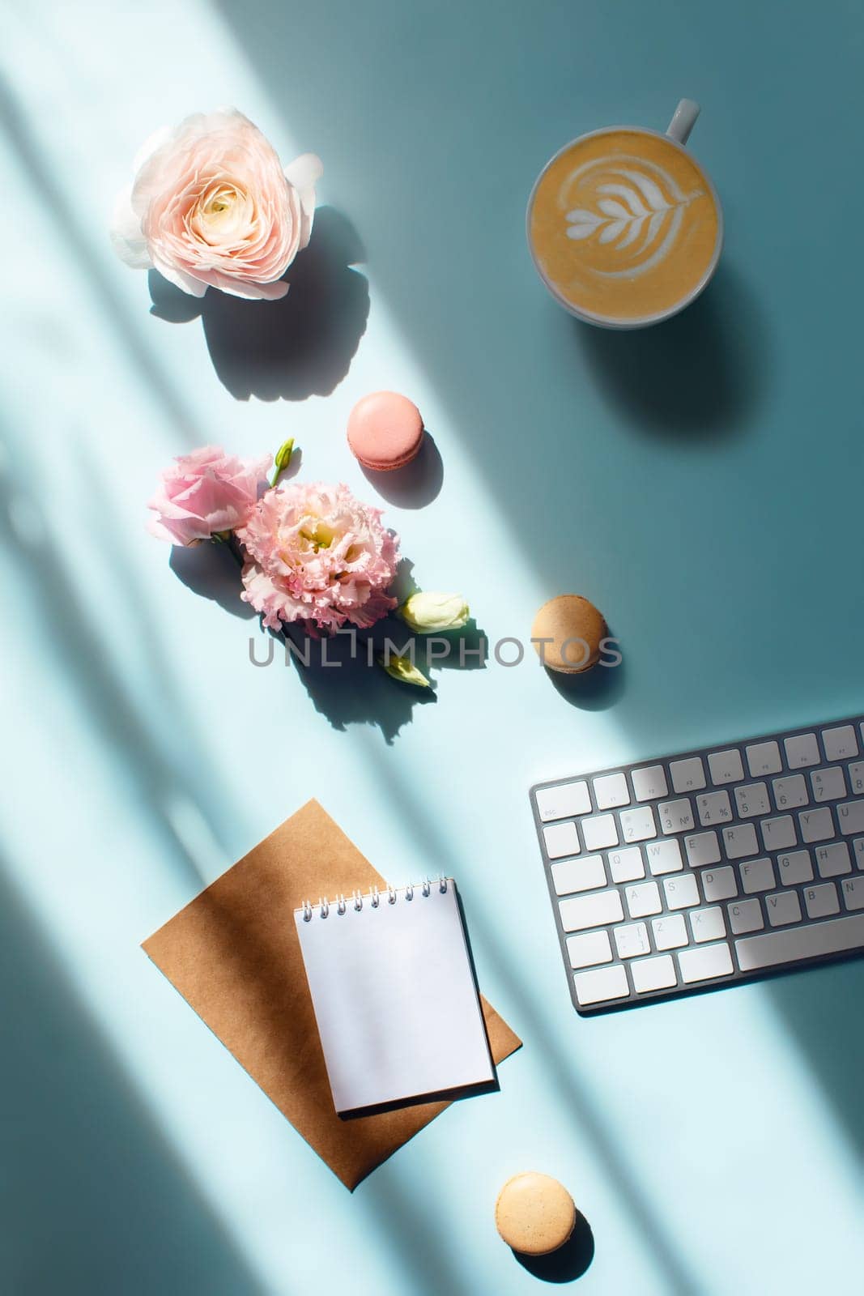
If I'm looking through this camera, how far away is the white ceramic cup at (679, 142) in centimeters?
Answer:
62.6
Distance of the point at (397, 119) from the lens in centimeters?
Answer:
66.9
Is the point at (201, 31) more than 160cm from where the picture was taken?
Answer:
Nope
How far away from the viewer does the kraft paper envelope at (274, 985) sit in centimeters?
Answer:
65.5
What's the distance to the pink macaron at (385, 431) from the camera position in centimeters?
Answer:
64.3
